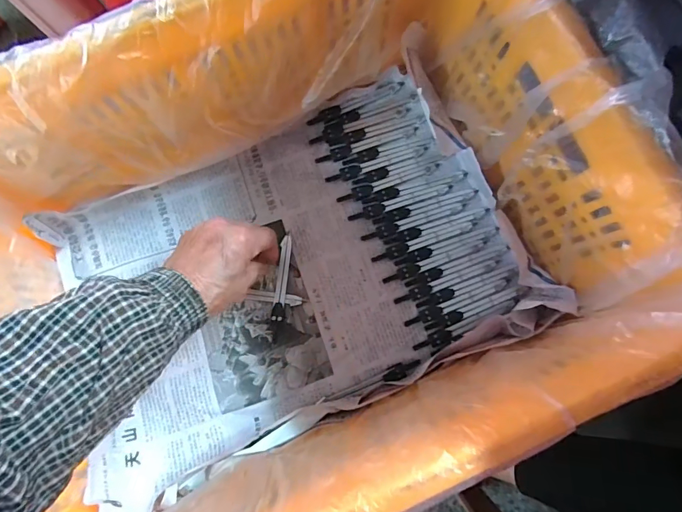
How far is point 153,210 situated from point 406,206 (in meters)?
0.275

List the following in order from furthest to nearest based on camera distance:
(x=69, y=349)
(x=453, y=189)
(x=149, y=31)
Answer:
(x=453, y=189), (x=149, y=31), (x=69, y=349)

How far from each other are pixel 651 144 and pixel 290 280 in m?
0.317

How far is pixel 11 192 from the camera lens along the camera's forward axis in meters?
0.353

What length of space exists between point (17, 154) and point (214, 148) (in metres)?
0.150

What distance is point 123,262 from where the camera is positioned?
430mm

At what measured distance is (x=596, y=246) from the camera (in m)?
0.311

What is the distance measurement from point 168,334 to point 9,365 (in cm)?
8.5

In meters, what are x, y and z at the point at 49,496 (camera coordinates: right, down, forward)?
(-0.173, 0.143, 0.241)

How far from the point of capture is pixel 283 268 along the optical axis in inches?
16.90

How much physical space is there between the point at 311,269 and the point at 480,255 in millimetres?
180

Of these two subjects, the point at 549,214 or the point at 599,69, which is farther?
the point at 549,214

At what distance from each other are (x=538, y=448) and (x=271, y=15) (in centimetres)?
32.6

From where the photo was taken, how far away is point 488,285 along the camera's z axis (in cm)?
42.2

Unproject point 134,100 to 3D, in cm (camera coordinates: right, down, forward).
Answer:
(-15.6, -11.7, 30.6)

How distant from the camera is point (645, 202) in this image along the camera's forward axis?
0.250 meters

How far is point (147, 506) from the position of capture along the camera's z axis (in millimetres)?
357

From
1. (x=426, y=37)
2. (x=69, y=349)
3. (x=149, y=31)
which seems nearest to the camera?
(x=69, y=349)

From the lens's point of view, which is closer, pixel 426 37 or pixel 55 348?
pixel 55 348

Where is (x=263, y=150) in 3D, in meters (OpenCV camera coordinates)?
(-0.087, -0.118, 0.454)

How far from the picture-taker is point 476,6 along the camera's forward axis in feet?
1.045

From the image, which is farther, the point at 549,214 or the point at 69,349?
the point at 549,214

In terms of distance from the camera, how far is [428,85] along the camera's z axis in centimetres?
42.2
